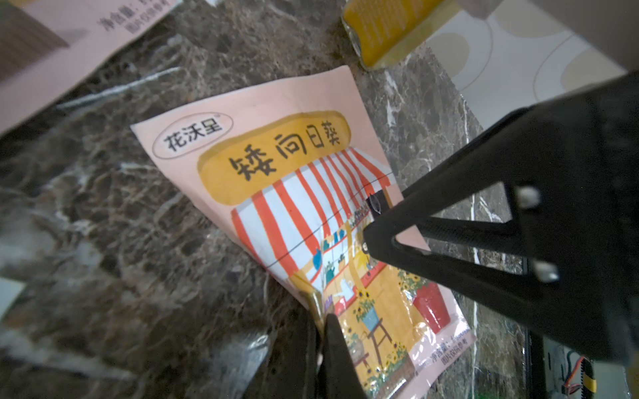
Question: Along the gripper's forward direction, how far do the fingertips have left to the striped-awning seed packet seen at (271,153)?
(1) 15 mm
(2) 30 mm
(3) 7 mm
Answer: 2

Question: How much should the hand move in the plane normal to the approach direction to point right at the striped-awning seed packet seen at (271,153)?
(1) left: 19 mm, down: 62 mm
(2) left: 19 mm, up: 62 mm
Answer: 2

